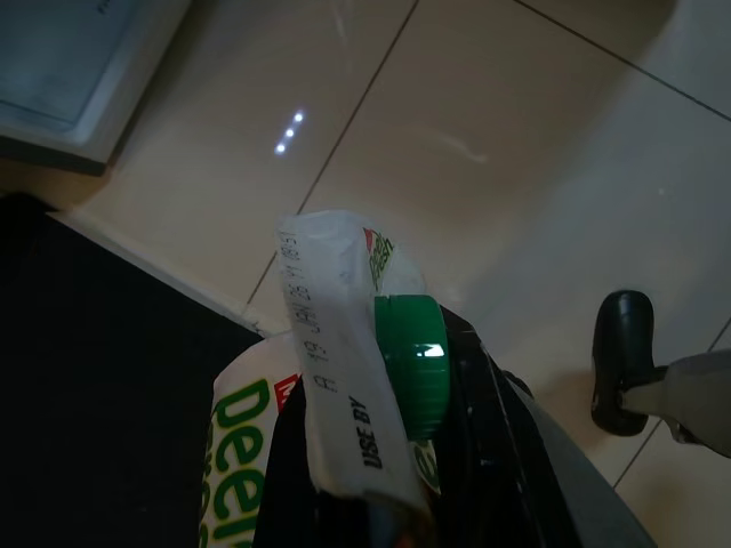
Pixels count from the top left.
What is the distance between the camera and the surface at (200,333) in millimetres?
Approximately 595 millimetres.
Depth estimate for the surface at (347,176), please. Answer in millimetres.
Close to 625 millimetres.
Give the 3D distance separating the surface at (200,333) and the surface at (351,126). Answer in millimetres.
Looks like 344 millimetres.
which of the surface at (351,126) and the surface at (353,282) does the camera see from farther away
The surface at (351,126), it's more distant.
How far does the camera sit from the surface at (441,378) in millimetres?
It's roughly 72 millimetres from the lens.
